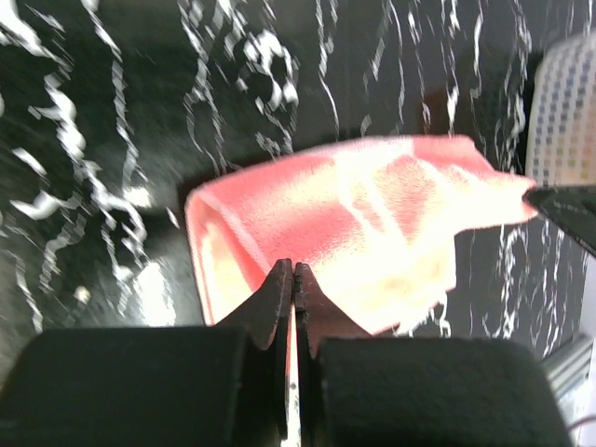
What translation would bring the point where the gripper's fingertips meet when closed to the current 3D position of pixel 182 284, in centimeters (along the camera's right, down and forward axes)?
(-6.6, 1.4, 6.3)

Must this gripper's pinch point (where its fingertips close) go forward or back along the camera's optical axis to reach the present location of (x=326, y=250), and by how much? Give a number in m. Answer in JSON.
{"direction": "forward", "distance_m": 0.037}

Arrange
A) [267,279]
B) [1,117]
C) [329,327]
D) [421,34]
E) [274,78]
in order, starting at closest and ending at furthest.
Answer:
[329,327], [267,279], [1,117], [274,78], [421,34]

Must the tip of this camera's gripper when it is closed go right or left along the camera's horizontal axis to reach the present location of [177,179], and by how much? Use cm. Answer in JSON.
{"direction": "left", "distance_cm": 6.6}

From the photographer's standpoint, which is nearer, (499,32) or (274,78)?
(274,78)

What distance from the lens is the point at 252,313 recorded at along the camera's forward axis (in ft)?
0.298

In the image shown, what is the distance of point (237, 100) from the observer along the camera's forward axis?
214 millimetres

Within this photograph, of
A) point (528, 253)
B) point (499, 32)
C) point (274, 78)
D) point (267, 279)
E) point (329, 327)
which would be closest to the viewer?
point (329, 327)

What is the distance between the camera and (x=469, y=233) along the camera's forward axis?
0.375 metres

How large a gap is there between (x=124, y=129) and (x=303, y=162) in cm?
9.7

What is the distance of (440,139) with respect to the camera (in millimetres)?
275

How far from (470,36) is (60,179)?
34.8 cm

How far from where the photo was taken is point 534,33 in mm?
388

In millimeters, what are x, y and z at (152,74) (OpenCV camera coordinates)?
(-76, -78, 186)

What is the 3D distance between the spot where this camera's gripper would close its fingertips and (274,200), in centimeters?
5.7

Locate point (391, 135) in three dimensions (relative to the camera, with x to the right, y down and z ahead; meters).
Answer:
(0.074, -0.073, 0.290)

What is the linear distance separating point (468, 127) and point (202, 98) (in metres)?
0.262

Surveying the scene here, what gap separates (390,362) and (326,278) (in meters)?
0.148

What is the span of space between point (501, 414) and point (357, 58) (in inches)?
10.53

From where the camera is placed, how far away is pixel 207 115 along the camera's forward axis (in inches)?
8.08

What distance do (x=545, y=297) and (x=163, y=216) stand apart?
53.9 cm

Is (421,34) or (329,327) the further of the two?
(421,34)

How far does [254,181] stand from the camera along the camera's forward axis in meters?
0.202

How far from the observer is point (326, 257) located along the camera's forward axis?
18.4cm

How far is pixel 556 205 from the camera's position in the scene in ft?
0.859

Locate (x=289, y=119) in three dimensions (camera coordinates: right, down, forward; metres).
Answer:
(-0.007, -0.070, 0.235)

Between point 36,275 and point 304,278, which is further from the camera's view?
point 36,275
